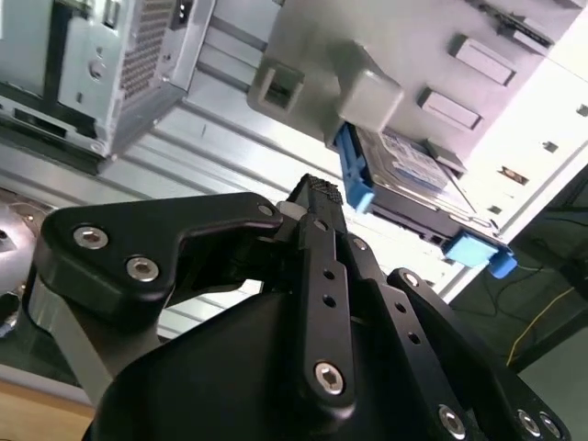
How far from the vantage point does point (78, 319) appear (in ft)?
0.218

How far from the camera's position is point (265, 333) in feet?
0.251

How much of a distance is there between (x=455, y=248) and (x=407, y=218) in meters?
0.038

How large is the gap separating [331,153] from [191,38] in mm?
165

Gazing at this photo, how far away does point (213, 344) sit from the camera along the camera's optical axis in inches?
2.69

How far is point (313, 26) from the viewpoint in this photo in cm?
30.3

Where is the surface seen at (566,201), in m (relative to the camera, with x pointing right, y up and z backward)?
(0.916, 0.057, -1.205)

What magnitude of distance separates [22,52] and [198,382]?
201mm

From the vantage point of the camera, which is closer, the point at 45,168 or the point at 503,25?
the point at 503,25

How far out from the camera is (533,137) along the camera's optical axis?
351 mm

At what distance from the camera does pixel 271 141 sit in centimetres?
36.5

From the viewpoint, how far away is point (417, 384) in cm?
6.9

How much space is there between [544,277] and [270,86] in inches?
62.30

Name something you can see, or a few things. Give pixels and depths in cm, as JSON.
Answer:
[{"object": "disk", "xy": [413, 170], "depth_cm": 26.6}, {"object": "fixture", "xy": [313, 46], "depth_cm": 31.1}]

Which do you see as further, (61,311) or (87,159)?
(87,159)

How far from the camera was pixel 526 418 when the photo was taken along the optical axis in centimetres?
7.8

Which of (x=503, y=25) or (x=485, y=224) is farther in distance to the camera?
(x=503, y=25)

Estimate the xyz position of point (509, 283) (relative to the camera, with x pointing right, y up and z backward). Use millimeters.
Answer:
(889, -265, -1480)
